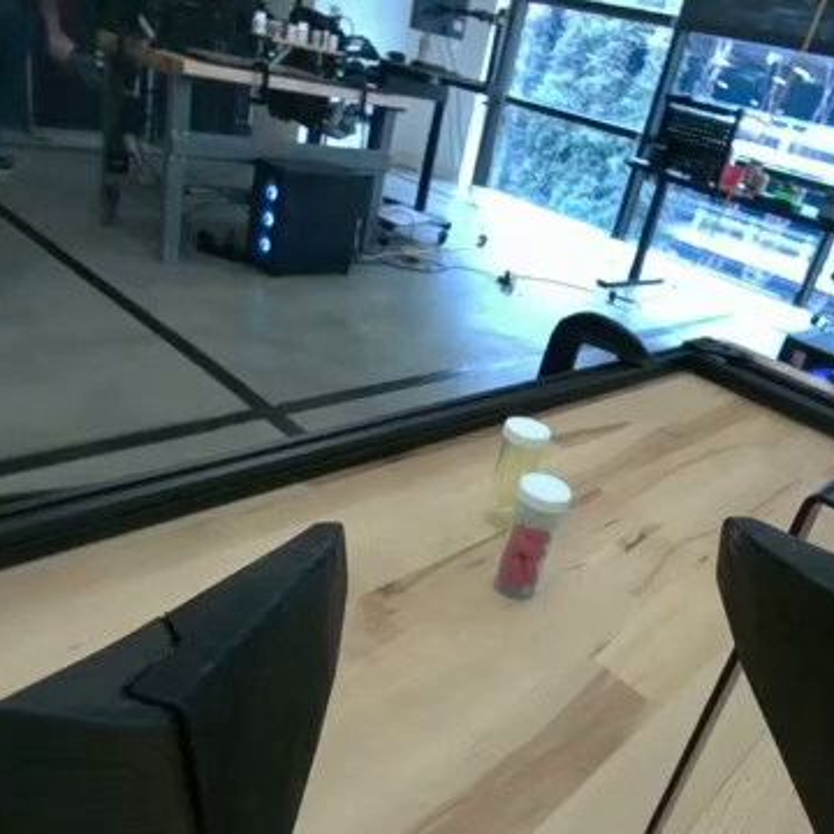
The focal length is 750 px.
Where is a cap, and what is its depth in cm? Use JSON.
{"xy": [545, 494], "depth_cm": 36.9}
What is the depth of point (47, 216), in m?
3.177
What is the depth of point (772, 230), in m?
3.891
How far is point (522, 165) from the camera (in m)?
4.749
